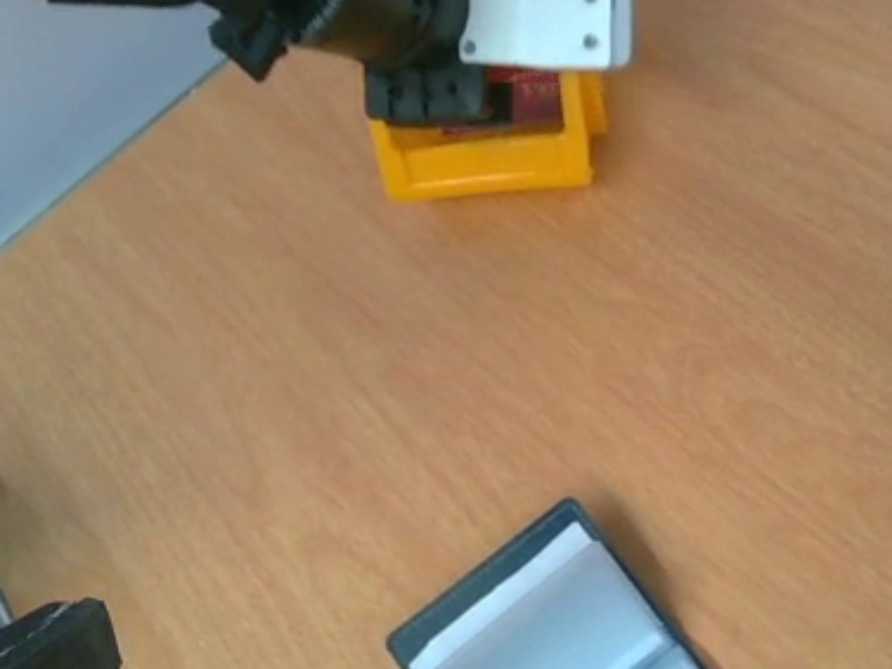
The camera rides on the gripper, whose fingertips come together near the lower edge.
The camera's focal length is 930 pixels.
What direction, left or right, puts the gripper in line with the yellow bin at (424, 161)?
(A) left (B) right
A
Tell me the along-axis distance from the gripper's tips to the yellow bin.
(A) 23.7 cm (B) 43.3 cm
B
